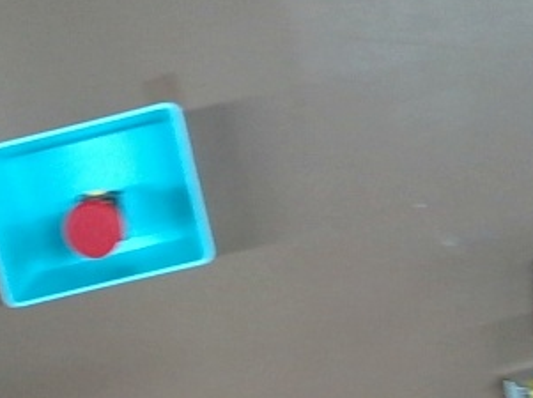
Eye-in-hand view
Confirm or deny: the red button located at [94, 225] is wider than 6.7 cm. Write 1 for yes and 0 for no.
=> 0
